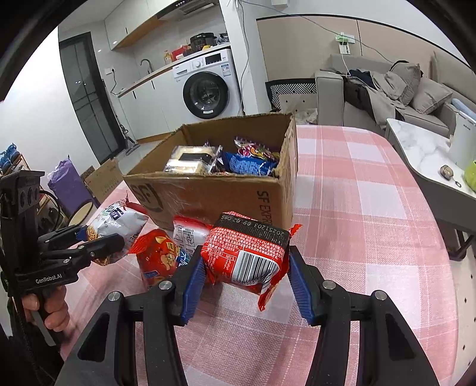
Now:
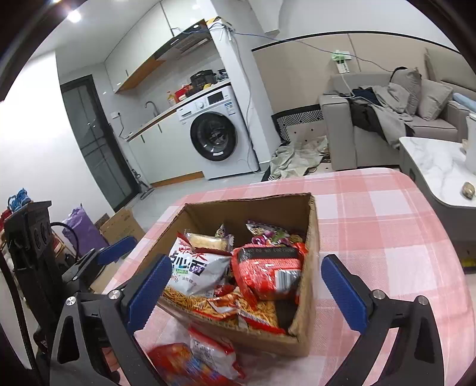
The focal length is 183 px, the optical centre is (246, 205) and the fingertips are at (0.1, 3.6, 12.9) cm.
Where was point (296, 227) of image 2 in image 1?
[277, 145]
